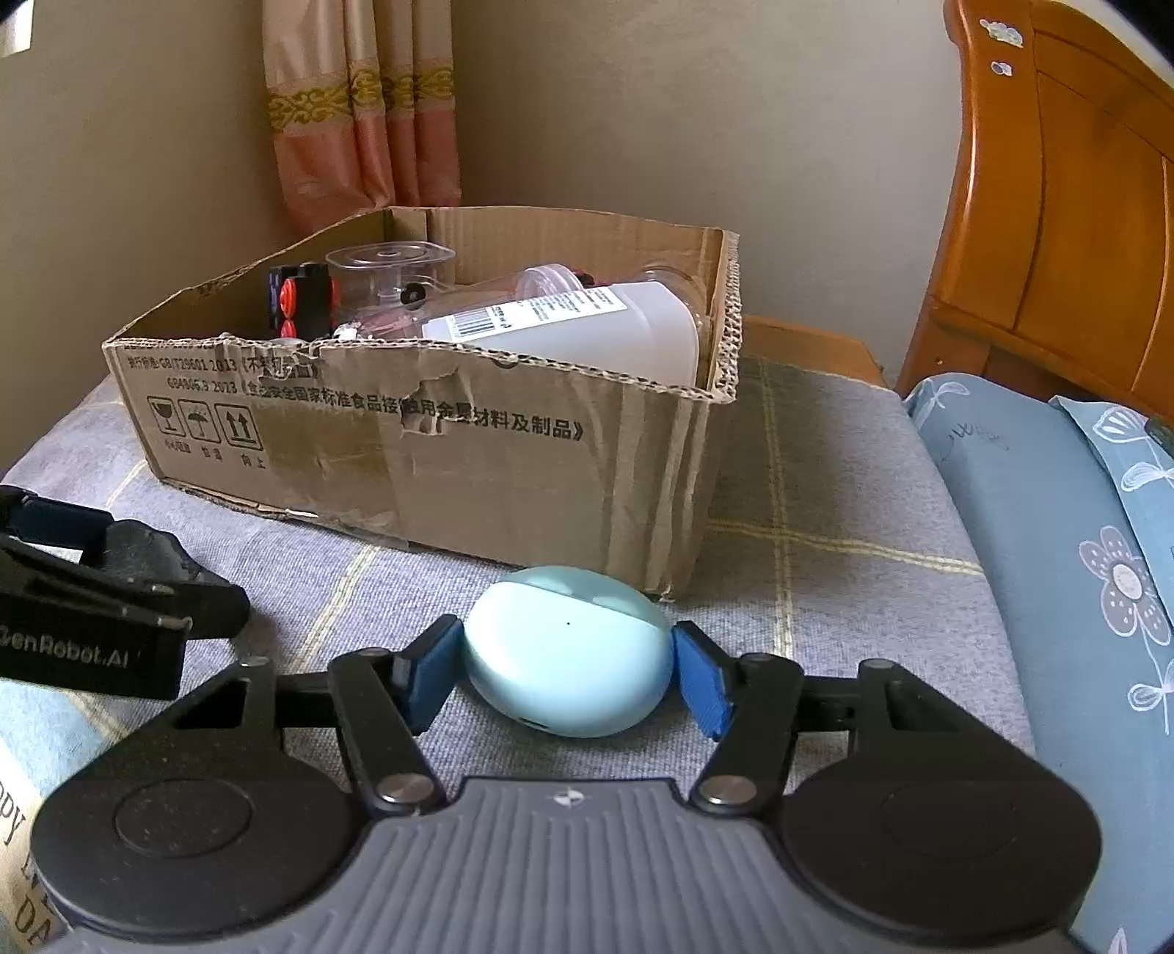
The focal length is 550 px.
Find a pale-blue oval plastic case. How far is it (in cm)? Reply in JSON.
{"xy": [569, 650], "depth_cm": 12.6}
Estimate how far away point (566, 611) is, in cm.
13.3
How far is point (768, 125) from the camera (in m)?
0.622
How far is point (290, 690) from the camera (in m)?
0.085
